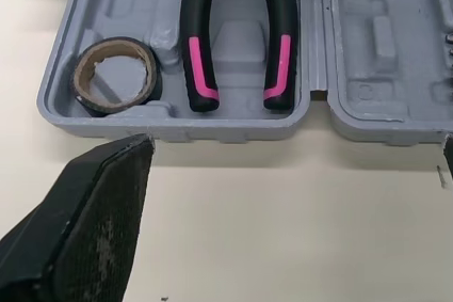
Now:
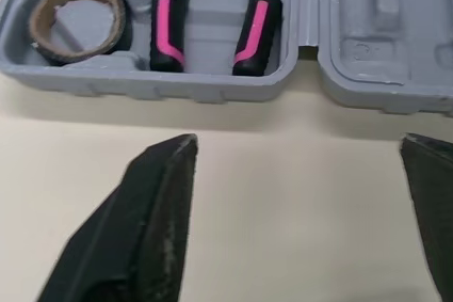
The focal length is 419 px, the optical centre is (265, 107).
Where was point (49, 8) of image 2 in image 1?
[89, 64]
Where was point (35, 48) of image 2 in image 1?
[80, 101]
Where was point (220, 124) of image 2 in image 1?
[243, 161]
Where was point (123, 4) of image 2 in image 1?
[153, 59]
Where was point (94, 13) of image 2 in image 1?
[128, 68]
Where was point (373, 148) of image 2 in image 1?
[380, 177]
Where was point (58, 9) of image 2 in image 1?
[96, 65]
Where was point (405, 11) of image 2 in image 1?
[401, 54]
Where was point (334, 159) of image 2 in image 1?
[346, 189]
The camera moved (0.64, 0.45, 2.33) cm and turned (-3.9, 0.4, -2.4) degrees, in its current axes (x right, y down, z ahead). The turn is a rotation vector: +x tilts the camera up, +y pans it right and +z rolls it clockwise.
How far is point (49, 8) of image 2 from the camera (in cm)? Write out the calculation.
In image 1: (89, 64)
Lens distortion: small
With the camera's turn undone = (89, 64) rotated by (3.9, -0.4, 2.4) degrees = (86, 27)
Shift in x = 86 - 49 = 37 px
Pixels from centre = 86 - 265 = -179 px
Depth = (focal length * move right - pixels from centre * move ahead) / shift = (419 * 0.64 - (-179) * 2.33) / 37 = (268.16 - (-417.07)) / 37 = 685.23 / 37 = 18.5 cm
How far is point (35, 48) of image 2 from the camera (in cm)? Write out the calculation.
In image 1: (80, 101)
Lens distortion: small
With the camera's turn undone = (80, 101) rotated by (3.9, -0.4, 2.4) degrees = (77, 64)
Shift in x = 77 - 35 = 42 px
Pixels from centre = 77 - 265 = -188 px
Depth = (focal length * move right - pixels from centre * move ahead) / shift = (419 * 0.64 - (-188) * 2.33) / 42 = (268.16 - (-438.04)) / 42 = 706.2 / 42 = 16.8 cm
